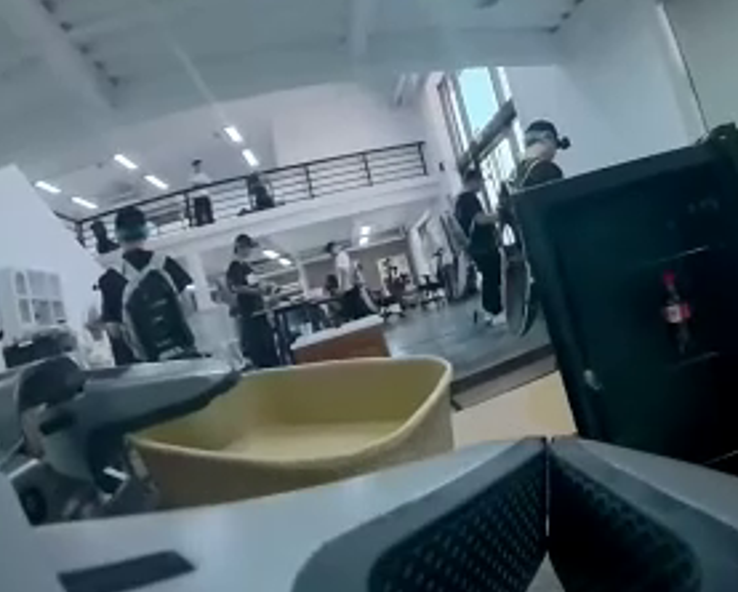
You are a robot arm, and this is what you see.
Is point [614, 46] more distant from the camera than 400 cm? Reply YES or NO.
NO
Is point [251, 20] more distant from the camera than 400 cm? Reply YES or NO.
NO
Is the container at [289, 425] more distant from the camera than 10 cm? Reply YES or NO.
YES
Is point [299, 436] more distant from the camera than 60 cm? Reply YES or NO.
NO
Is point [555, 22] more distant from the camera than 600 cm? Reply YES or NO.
NO
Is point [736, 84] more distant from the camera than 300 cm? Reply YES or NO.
NO
